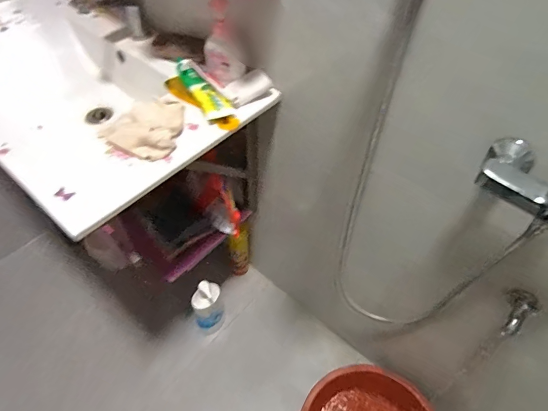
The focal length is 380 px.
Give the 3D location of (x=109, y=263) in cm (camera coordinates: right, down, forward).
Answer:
(-58.5, 20.6, 135.0)

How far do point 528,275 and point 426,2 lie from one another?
0.450 m

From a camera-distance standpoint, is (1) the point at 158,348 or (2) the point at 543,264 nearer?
(2) the point at 543,264

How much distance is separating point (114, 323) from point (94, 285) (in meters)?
0.159

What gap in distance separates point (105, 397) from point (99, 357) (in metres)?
0.126

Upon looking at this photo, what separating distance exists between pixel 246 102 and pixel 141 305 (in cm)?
88.8

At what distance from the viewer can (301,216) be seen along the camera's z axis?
1455 mm

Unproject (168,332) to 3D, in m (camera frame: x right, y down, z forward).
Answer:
(-0.353, 0.422, 1.266)

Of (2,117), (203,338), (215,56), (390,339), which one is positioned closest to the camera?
(215,56)

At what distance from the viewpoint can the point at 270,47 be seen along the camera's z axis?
0.729 m

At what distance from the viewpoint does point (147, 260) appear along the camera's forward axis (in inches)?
52.77

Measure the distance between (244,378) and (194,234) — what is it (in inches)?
19.67

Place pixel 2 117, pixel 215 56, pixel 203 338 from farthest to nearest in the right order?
1. pixel 203 338
2. pixel 2 117
3. pixel 215 56

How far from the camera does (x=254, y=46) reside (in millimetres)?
744

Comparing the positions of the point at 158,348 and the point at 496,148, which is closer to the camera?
the point at 496,148

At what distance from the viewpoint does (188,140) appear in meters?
0.689

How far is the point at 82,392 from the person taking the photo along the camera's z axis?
1212 mm

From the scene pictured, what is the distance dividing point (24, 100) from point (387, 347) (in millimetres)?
1175

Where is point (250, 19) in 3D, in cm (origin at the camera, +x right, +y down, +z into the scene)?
(-4.5, -35.3, 71.9)

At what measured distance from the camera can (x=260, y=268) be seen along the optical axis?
1513 millimetres

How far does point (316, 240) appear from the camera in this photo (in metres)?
1.398

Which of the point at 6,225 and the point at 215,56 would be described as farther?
the point at 6,225

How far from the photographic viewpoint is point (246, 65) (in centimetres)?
76.0
